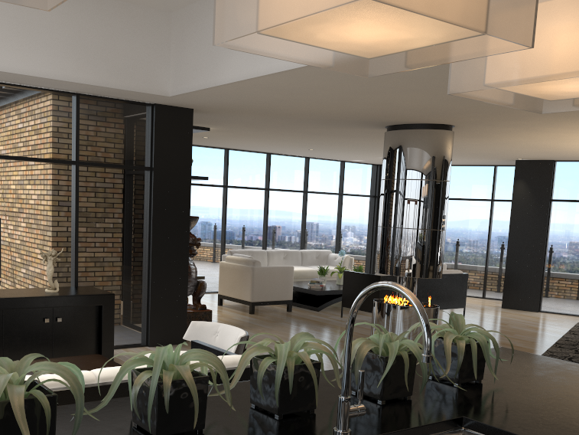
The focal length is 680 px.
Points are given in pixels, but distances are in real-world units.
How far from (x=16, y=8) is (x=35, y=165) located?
1.51m

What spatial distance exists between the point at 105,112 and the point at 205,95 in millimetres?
1207

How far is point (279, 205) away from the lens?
13.8 m

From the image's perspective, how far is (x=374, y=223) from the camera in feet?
50.4

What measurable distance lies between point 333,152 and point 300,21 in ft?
37.2

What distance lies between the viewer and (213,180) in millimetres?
12823

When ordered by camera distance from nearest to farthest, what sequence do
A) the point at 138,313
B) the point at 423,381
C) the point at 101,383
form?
the point at 423,381 → the point at 101,383 → the point at 138,313

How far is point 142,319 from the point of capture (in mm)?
7668

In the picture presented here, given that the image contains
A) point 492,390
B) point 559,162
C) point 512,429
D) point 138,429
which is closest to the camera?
point 138,429

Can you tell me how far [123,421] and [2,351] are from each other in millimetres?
4899

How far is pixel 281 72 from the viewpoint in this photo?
18.5ft

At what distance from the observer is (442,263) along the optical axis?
8421mm

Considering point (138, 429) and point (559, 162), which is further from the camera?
point (559, 162)

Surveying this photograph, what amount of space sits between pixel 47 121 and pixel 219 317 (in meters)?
4.16

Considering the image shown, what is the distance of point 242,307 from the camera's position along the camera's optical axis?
36.5 ft

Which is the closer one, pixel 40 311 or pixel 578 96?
pixel 578 96

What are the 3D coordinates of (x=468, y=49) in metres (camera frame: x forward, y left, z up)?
(1.80, -0.45, 0.42)

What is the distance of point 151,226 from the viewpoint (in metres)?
7.61

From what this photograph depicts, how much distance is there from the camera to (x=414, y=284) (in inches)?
337

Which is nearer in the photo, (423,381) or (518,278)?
(423,381)

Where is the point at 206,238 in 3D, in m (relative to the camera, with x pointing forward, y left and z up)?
(12.77, 1.58, -0.40)

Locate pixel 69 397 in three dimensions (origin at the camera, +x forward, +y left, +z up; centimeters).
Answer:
(311, 105, -85)

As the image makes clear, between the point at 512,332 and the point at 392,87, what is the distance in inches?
212
